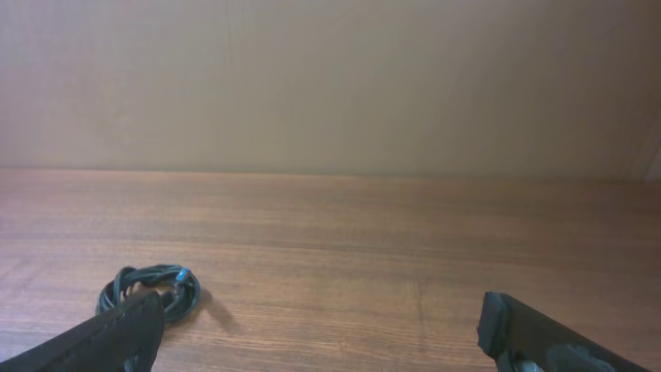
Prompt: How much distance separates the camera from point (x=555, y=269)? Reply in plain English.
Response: The estimated depth of point (x=555, y=269) from the camera is 383 mm.

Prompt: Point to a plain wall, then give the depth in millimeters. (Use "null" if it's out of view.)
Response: (x=331, y=84), 573 mm

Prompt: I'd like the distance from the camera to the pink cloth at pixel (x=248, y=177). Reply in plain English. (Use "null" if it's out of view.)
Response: null

